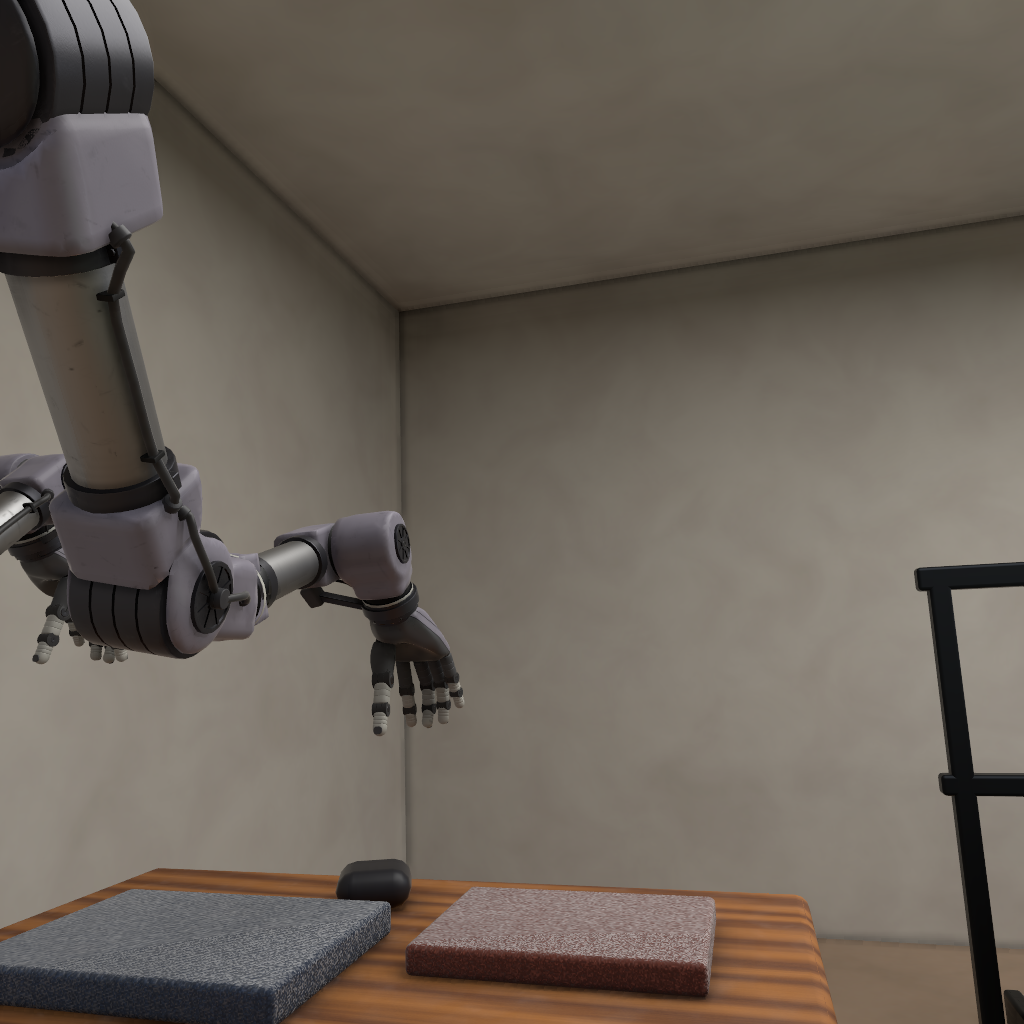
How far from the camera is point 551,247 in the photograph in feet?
10.889

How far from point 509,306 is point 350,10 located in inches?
68.94

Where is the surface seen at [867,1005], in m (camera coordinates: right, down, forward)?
(1.067, 1.481, 2.444)

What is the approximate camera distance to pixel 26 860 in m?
1.683

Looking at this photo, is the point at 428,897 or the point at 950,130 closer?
the point at 428,897

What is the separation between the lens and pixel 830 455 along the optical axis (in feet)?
10.680

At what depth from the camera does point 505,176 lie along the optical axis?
2.810 m

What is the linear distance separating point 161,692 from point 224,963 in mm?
1534

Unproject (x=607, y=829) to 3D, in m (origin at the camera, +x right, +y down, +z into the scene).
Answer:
(0.384, 1.275, 3.270)

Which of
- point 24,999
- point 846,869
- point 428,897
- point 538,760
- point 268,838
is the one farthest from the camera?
point 538,760

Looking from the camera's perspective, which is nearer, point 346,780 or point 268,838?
point 268,838

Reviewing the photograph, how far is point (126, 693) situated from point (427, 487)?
1891 mm

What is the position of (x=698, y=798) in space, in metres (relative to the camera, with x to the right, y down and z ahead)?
(0.732, 1.124, 3.195)

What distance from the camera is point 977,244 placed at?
3.225 meters

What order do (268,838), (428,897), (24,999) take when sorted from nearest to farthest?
(24,999), (428,897), (268,838)

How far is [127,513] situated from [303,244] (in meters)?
2.751

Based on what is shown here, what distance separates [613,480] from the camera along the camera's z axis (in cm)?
348.0

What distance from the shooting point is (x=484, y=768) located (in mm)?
3443

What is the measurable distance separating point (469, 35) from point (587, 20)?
31.2 cm

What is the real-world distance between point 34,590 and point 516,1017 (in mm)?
1516

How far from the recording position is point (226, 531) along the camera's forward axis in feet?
7.984

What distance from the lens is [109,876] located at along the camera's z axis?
1.893 metres
